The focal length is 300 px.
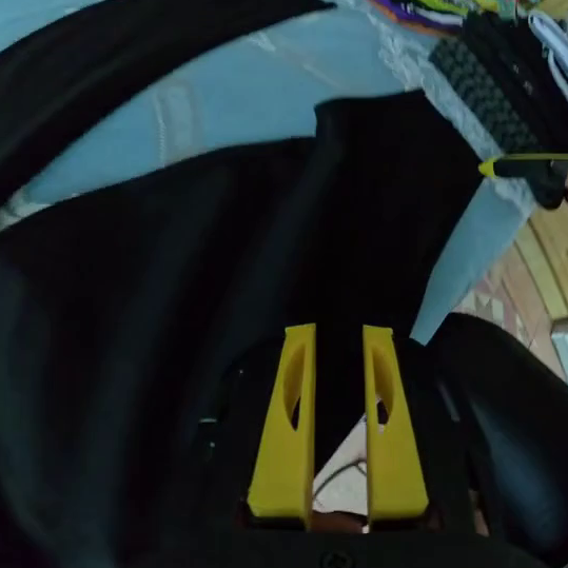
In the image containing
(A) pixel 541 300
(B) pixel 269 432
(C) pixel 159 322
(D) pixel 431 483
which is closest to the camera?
(D) pixel 431 483

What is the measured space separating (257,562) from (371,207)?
1.070 ft

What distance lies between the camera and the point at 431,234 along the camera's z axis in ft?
1.101

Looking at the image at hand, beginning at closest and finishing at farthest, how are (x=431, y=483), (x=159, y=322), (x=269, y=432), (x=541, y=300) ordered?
(x=431, y=483) < (x=269, y=432) < (x=159, y=322) < (x=541, y=300)

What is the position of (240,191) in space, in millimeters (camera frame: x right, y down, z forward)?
(-42, -88, 280)

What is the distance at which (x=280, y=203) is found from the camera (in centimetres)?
28.7

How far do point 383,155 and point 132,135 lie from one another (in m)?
0.290

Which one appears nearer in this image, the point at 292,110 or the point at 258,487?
the point at 258,487

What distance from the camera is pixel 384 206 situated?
324 millimetres

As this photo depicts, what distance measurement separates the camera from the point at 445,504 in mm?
48

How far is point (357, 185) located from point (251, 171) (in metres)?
0.115

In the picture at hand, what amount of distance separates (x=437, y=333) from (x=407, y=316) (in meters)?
0.050

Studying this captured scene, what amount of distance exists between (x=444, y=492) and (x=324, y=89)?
1.534 feet

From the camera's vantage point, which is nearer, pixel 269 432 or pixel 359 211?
pixel 269 432

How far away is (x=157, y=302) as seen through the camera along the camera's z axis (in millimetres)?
227

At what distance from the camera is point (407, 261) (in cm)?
31.2

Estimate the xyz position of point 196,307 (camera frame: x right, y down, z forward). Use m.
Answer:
(-0.072, 0.017, 0.240)

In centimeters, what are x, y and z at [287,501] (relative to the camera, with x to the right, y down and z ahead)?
(-0.1, 4.9, 5.6)

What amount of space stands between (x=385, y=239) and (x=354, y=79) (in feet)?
0.984

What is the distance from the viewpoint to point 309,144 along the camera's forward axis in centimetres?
33.1

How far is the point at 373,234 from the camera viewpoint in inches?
12.09

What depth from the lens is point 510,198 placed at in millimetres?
463

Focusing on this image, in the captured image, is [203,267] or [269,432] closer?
[269,432]
